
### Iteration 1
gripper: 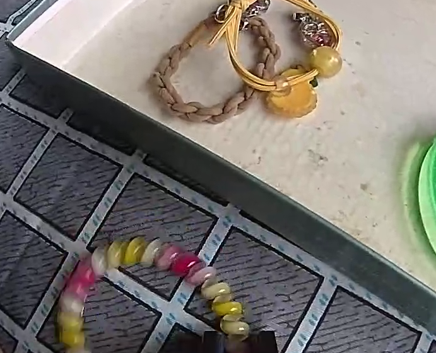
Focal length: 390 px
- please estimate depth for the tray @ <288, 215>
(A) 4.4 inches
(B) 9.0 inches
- (A)
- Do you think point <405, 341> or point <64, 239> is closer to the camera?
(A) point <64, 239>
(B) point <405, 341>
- (B)

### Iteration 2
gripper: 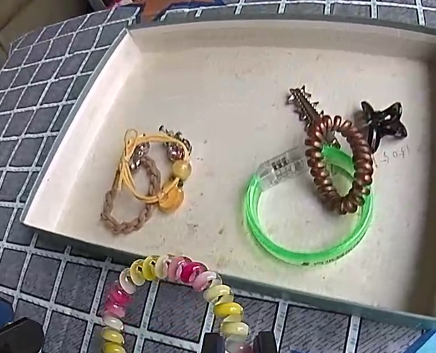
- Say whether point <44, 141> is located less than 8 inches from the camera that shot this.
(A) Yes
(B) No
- (B)
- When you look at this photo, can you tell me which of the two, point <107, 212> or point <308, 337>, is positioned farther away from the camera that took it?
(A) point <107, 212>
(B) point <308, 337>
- (A)
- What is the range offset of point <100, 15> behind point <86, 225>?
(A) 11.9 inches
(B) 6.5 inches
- (B)
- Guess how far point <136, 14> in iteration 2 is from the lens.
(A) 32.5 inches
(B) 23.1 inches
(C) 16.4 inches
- (C)
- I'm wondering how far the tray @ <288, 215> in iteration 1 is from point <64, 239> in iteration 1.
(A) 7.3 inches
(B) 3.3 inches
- (B)
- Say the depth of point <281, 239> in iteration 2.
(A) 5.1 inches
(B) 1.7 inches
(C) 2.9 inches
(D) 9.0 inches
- (D)
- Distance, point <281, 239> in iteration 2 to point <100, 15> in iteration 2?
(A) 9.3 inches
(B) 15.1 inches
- (B)
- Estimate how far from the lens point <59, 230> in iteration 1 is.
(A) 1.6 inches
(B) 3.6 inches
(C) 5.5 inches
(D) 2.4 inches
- (C)
